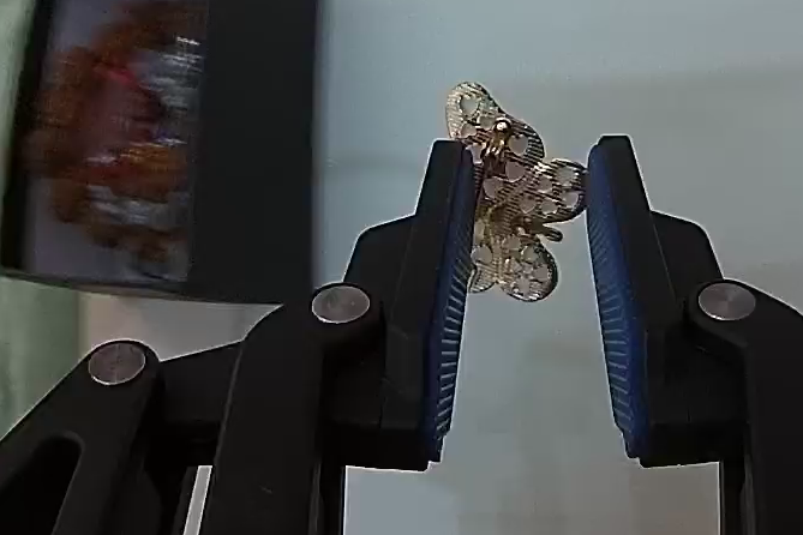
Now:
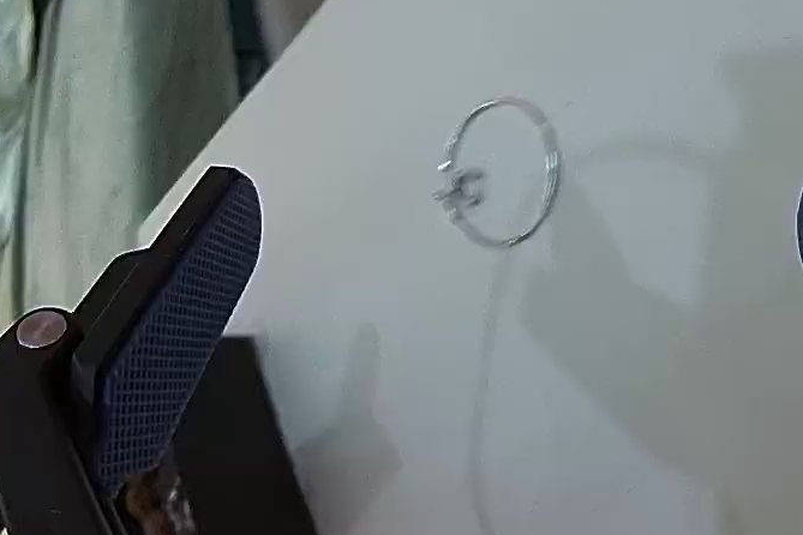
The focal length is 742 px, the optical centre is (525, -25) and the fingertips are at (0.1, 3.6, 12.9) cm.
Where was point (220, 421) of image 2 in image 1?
[249, 55]
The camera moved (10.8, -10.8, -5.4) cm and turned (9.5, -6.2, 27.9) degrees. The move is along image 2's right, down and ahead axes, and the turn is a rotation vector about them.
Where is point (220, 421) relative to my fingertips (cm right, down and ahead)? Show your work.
In image 1: (249, 55)
Lens distortion: too large to triangulate
Estimated depth ≈ 26.6 cm
Right of the camera ≈ -13.6 cm
Down from the camera ≈ 19.9 cm
From the fingertips = (right, down, depth) - fingertips = (-13.6, 19.9, 26.6) - (0.1, 3.6, 12.9) = (-13.7, 16.3, 13.7) cm
Between the fingers? no
